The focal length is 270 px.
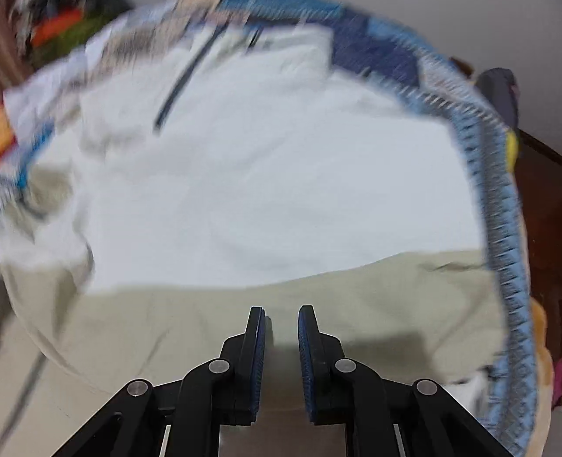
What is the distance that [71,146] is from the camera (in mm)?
252

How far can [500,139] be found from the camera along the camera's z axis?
221 mm

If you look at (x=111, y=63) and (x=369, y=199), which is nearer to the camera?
(x=369, y=199)

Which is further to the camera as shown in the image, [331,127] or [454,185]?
[331,127]

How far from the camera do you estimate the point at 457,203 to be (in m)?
0.152

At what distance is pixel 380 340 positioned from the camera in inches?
4.25

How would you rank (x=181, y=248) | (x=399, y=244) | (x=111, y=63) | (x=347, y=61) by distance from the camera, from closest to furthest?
1. (x=399, y=244)
2. (x=181, y=248)
3. (x=347, y=61)
4. (x=111, y=63)

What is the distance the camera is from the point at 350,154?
0.595 ft

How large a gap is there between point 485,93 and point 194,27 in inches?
47.55

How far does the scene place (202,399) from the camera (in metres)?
0.059

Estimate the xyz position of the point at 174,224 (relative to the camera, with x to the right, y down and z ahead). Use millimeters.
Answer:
(-76, -4, 181)

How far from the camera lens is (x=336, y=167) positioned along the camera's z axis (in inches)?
7.12

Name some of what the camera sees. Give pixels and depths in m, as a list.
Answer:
- jacket [261, 194]: 0.182 m
- patterned bedspread [492, 194]: 0.199 m

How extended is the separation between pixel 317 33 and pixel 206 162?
0.205 meters

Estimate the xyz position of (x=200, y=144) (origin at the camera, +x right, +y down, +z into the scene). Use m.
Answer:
(-0.065, -0.068, 0.204)

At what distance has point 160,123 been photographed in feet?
0.717

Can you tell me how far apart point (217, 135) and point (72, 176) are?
7.82 inches

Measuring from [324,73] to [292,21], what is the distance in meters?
0.292
